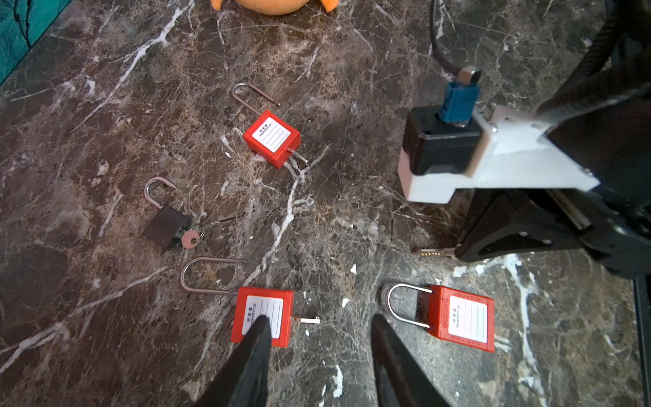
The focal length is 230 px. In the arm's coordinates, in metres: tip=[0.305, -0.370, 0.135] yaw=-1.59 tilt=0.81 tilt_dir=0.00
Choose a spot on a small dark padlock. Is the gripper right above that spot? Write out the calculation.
Small dark padlock: at (170, 222)
Spot straight below the gripper: (319, 304)
Error right in the picture ≈ -0.138 m
Error up in the picture ≈ 0.069 m
Picture right, in the arm's axes = (cos(yaw), sin(yaw)) = (cos(-1.59), sin(-1.59)) = (-0.019, -1.000)
Picture up, in the arm's axes = (-sin(yaw), cos(yaw)) = (1.000, -0.019)
Move = error right * picture right + error up * picture up = -0.138 * (-0.019, -1.000) + 0.069 * (1.000, -0.019) = (0.072, 0.137) m
Target = tip + move = (0.305, -0.370) + (0.072, 0.137) = (0.377, -0.233) m
Distance to move = sqrt(0.072^2 + 0.137^2) = 0.155 m
Lined up (within 0.02 m)? 0.155 >= 0.02, so no
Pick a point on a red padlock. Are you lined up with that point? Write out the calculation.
Red padlock: at (459, 312)
Spot straight below the gripper: (319, 304)
Error right in the picture ≈ 0.116 m
Error up in the picture ≈ -0.006 m
Picture right, in the arm's axes = (cos(yaw), sin(yaw)) = (cos(-1.59), sin(-1.59)) = (-0.019, -1.000)
Picture up, in the arm's axes = (-sin(yaw), cos(yaw)) = (1.000, -0.019)
Move = error right * picture right + error up * picture up = 0.116 * (-0.019, -1.000) + (-0.006) * (1.000, -0.019) = (-0.008, -0.116) m
Target = tip + move = (0.305, -0.370) + (-0.008, -0.116) = (0.297, -0.486) m
Distance to move = sqrt((-0.008)^2 + (-0.116)^2) = 0.116 m
Lined up (within 0.02 m)? 0.116 >= 0.02, so no
